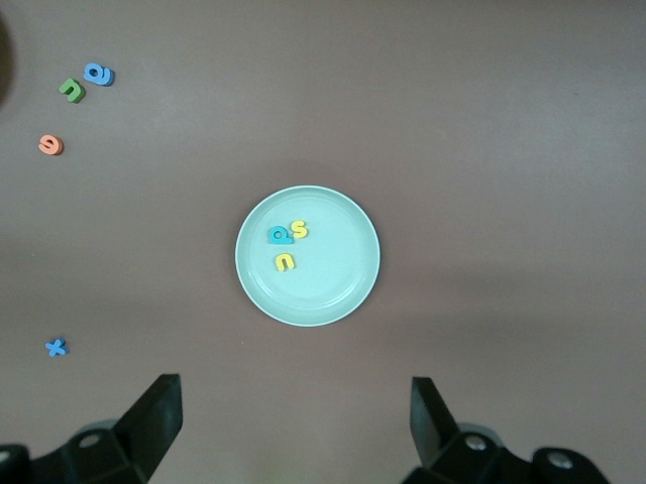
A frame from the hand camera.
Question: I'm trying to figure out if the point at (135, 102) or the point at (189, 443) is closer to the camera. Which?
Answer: The point at (135, 102)

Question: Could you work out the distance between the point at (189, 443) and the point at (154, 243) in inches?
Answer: About 12.8 in

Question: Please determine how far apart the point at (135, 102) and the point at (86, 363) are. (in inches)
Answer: About 15.6 in

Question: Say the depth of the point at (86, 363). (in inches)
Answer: About 23.3 in

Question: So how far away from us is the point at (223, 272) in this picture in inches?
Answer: About 22.3 in

